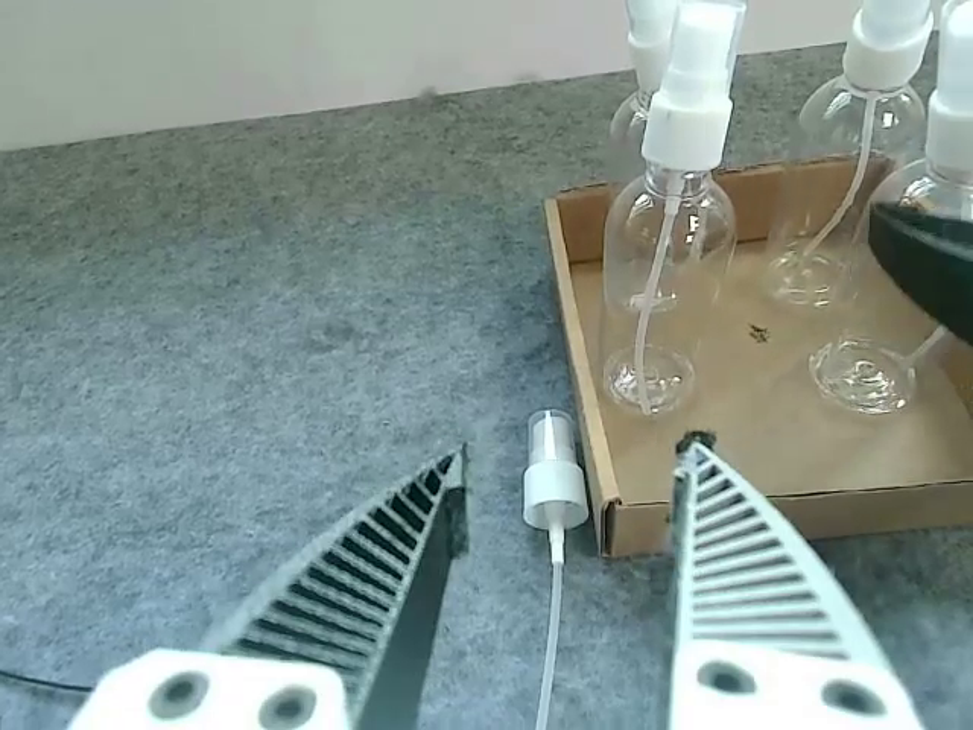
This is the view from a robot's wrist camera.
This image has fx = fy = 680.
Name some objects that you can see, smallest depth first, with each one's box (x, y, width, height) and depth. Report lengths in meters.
white spray pump: [926, 0, 47, 178]; 0.182 m
white spray pump: [634, 2, 111, 413]; 0.185 m
white spray pump: [806, 0, 127, 256]; 0.206 m
clear plastic spray bottle: [599, 0, 146, 417]; 0.214 m
clear plastic spray bottle: [766, 0, 167, 307]; 0.231 m
white spray pump: [523, 409, 65, 321]; 0.236 m
cardboard tray: [546, 163, 427, 394]; 0.249 m
clear plastic spray bottle: [810, 0, 163, 414]; 0.280 m

